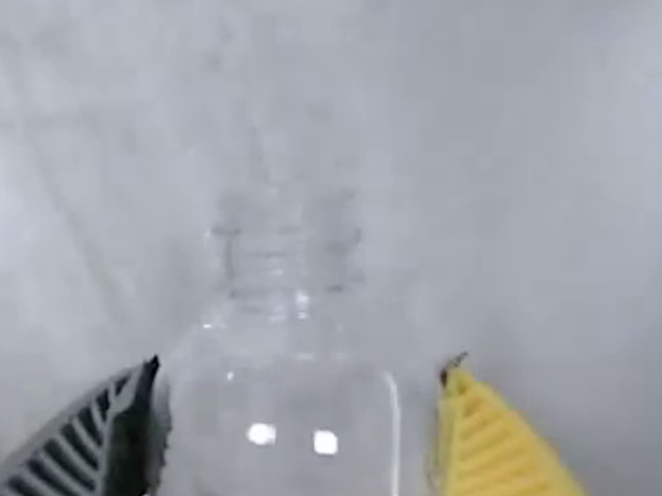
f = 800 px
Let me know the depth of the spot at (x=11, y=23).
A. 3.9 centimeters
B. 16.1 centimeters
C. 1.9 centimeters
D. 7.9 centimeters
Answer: B
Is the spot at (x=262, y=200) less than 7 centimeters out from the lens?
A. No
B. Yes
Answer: A
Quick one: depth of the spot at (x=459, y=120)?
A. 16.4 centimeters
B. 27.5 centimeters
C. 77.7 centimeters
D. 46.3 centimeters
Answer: A
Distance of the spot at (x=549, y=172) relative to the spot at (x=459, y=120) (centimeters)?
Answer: 2.1 centimeters.
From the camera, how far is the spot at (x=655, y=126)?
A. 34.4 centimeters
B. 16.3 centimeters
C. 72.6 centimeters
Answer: B
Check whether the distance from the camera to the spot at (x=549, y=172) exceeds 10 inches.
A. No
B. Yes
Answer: A
